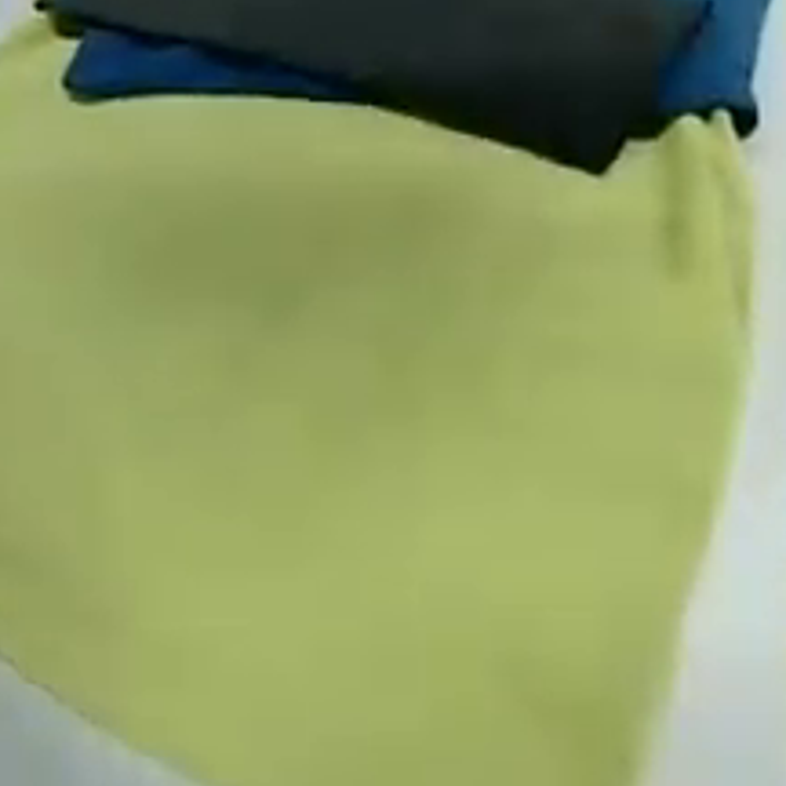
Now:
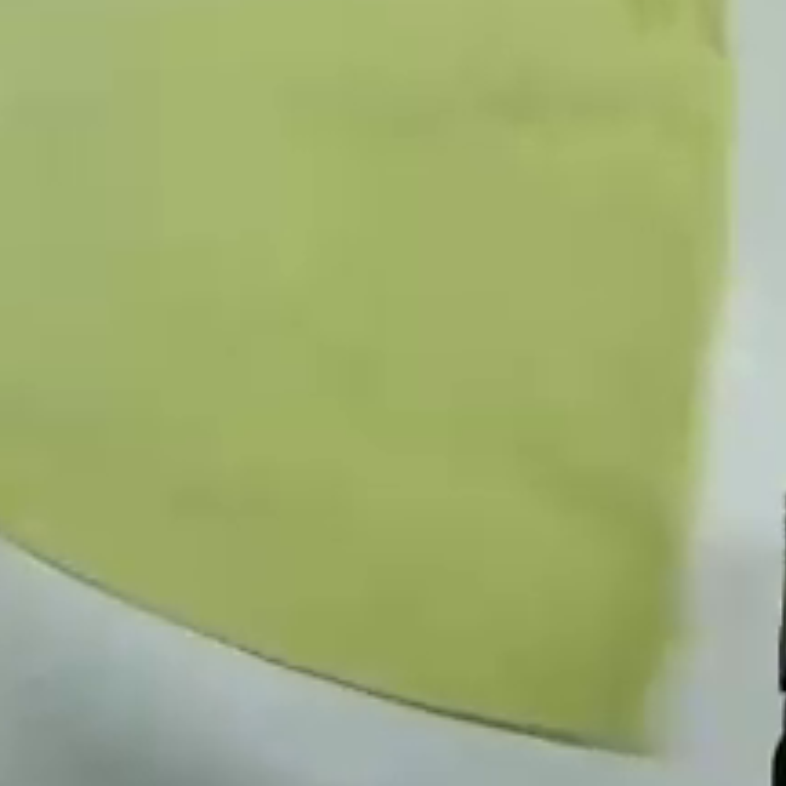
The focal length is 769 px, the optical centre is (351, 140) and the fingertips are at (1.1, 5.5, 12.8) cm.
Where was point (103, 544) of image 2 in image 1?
[121, 698]
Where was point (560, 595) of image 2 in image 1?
out of view
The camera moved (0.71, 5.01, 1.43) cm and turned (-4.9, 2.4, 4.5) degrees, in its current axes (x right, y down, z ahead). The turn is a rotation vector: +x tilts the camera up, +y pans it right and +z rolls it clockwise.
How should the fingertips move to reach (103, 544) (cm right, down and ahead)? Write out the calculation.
In image 1: (121, 698)
Lens distortion: too large to triangulate
Estimated depth ≈ 14.7 cm
Right of the camera ≈ -5.5 cm
Down from the camera ≈ 8.9 cm
Offset = (right, down, depth) - fingertips = (-5.5, 8.9, 14.7) - (1.1, 5.5, 12.8) = (-6.6, 3.4, 1.9) cm
Would closing now pinch that exact spot? no
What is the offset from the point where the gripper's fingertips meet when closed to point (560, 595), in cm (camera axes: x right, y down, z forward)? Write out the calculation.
In image 1: out of view, so can't triangulate
Estimated depth ≈ 12.2 cm
Right of the camera ≈ 3.9 cm
Down from the camera ≈ 8.5 cm
Offset = (right, down, depth) - fingertips = (3.9, 8.5, 12.2) - (1.1, 5.5, 12.8) = (2.8, 3.0, -0.6) cm
Would closing now pinch that exact spot? no
